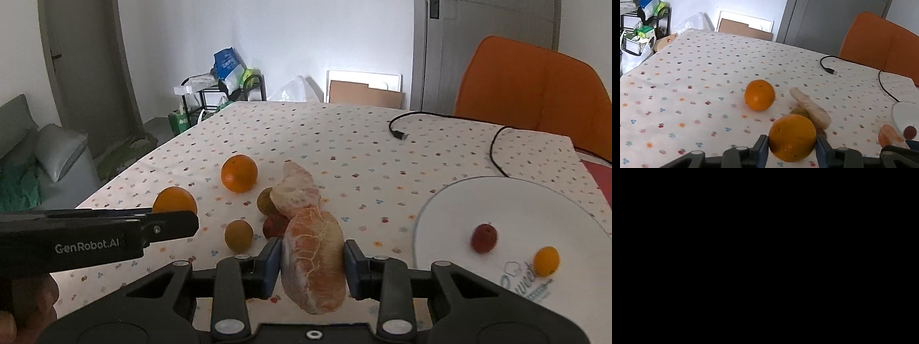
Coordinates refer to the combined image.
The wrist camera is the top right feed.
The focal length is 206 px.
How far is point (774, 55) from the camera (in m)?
0.459
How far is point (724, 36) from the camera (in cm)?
48.2
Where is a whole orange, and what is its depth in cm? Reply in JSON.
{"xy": [792, 138], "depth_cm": 14.0}
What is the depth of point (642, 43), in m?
1.178
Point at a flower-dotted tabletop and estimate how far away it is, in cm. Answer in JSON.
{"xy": [685, 83], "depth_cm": 27.7}
